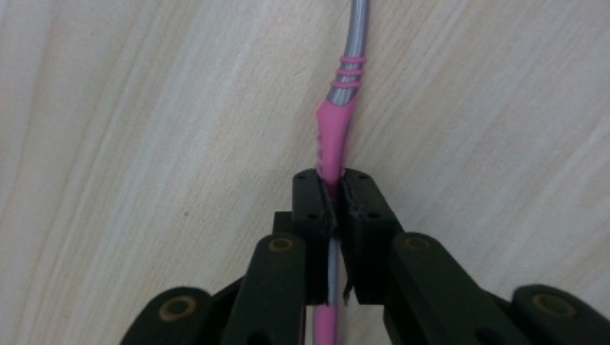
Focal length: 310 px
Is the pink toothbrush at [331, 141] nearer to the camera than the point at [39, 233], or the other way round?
The pink toothbrush at [331, 141].

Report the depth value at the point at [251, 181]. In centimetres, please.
12 centimetres.

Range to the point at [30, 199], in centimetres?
12 centimetres.

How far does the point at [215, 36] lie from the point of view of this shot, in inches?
4 inches.

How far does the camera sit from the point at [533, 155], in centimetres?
11 centimetres.

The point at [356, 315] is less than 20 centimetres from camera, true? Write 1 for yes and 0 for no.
1

